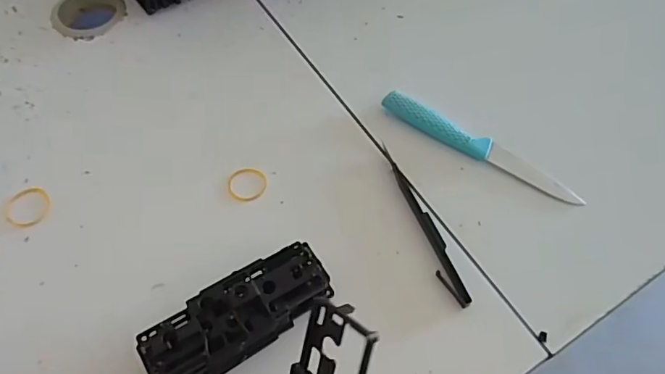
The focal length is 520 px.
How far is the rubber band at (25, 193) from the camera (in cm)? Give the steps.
Edge pixels: (4, 207), (51, 207)
True size ≈ 3.6 cm
Apparent size = 51 − 4 = 47 px
Distance = focal length × true size ÷ apparent size = 520 × 3.6 ÷ 47 = 39.8 cm
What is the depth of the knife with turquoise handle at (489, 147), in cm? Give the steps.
Edge pixels: (383, 98), (584, 201)
True size ≈ 19.1 cm
Apparent size = √((584 − 383)² + (201 − 98)²) = 226 px
Distance = focal length × true size ÷ apparent size = 520 × 19.1 ÷ 226 = 43.9 cm
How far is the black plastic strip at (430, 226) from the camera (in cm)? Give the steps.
Edge pixels: (385, 146), (461, 305)
True size ≈ 13.7 cm
Apparent size = √((461 − 385)² + (305 − 146)²) = 176 px
Distance = focal length × true size ÷ apparent size = 520 × 13.7 ÷ 176 = 40.5 cm
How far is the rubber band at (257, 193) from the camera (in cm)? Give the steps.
Edge pixels: (227, 184), (267, 184)
True size ≈ 3.3 cm
Apparent size = 267 − 227 = 40 px
Distance = focal length × true size ÷ apparent size = 520 × 3.3 ÷ 40 = 42.9 cm
